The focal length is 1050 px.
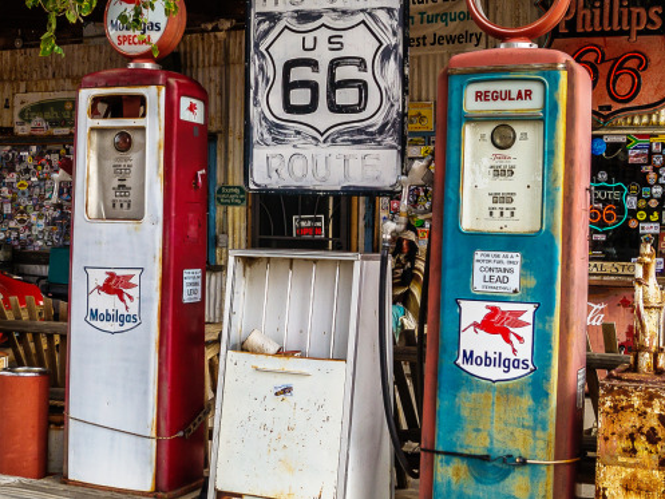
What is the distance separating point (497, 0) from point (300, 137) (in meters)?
3.92

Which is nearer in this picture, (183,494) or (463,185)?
(463,185)

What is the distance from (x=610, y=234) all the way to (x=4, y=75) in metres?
6.59

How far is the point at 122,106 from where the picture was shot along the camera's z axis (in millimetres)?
5987

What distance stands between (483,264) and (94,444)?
248 centimetres

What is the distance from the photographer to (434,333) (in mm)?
4497

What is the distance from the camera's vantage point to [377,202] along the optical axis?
913 centimetres

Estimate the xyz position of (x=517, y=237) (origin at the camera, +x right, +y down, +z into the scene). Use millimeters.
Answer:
(752, -50, 4349)

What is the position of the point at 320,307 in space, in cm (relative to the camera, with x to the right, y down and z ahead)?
(-6, 28, 515)

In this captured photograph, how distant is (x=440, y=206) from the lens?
14.7ft

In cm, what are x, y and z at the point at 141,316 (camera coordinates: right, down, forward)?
(-101, 35, 549)

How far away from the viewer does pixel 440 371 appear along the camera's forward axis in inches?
176

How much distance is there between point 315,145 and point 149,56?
1.03 m

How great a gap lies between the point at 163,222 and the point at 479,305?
1853 mm

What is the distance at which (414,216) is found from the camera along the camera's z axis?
4934mm

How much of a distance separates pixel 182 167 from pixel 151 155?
19 cm

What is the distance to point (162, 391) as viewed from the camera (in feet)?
17.9

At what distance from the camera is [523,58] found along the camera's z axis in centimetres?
432

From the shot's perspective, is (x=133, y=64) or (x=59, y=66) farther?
(x=59, y=66)

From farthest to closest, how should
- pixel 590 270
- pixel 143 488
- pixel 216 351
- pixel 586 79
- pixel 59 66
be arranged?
pixel 59 66 > pixel 590 270 > pixel 216 351 > pixel 143 488 > pixel 586 79

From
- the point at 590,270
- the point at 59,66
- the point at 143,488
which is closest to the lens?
the point at 143,488

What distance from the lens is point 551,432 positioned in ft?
14.1

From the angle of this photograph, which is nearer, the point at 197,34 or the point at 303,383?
the point at 303,383
